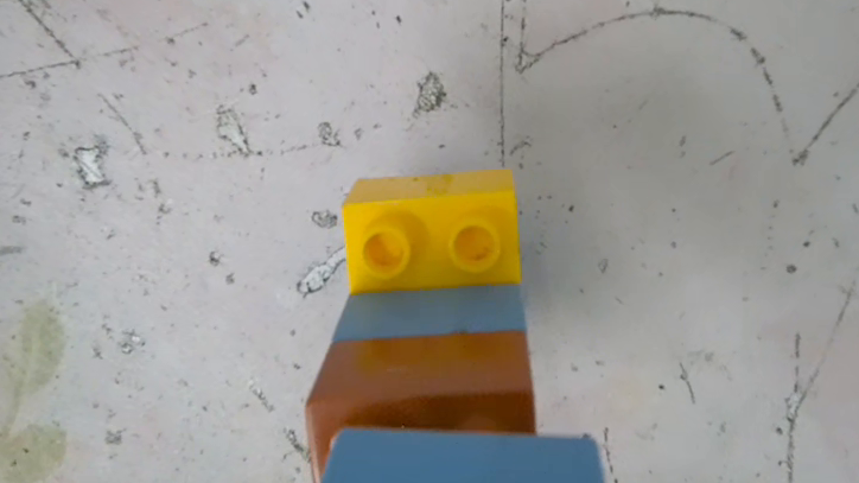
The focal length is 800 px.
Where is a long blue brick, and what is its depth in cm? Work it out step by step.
Pixel: (485, 305)
Opposite edges: (339, 318), (523, 306)
Span in the image = √((523 - 339)² + (318 - 306)²) = 184 px
Real span ≈ 3.1 cm
Depth = focal length × real span / span in the image = 800 × 3.1 / 184 = 13.5 cm
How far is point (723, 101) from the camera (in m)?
0.20
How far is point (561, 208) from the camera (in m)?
0.20
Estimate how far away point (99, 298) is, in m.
0.21
